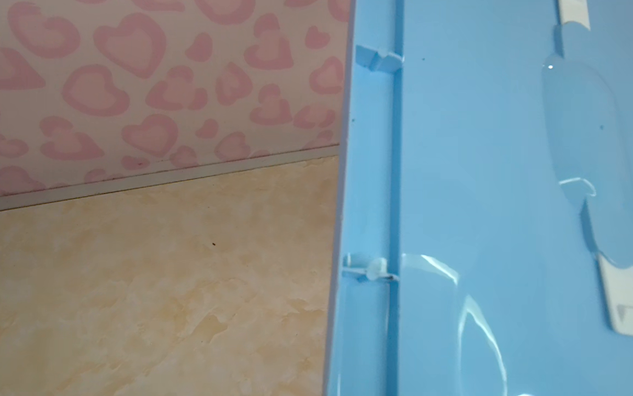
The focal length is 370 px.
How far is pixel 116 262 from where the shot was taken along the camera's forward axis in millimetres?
477

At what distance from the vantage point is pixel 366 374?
0.105 meters

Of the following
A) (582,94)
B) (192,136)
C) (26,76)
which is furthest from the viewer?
(192,136)

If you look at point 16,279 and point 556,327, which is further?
point 16,279

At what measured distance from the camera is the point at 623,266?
0.151 m

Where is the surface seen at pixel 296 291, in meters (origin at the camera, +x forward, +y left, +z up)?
(0.497, 0.028, -0.119)

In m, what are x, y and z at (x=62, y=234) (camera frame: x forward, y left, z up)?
(0.486, 0.334, -0.045)

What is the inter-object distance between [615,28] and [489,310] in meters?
0.188

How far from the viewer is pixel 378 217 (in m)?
0.120

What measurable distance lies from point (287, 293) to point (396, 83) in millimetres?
394

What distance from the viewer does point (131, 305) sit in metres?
0.450

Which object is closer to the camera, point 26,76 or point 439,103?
point 439,103

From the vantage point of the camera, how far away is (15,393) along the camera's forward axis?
1.250 feet

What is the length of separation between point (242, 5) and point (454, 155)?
39.0 cm

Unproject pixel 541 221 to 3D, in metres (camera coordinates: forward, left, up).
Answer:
(0.145, -0.089, -0.009)

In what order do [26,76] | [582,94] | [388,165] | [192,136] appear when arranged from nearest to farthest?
[388,165] → [582,94] → [26,76] → [192,136]

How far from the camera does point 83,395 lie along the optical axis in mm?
390

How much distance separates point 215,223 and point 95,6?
27.5 cm

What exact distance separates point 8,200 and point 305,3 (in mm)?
475

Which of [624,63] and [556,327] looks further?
[624,63]

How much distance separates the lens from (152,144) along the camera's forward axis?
548 mm

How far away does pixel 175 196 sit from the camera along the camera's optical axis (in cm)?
54.7

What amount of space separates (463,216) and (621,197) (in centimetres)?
9.3
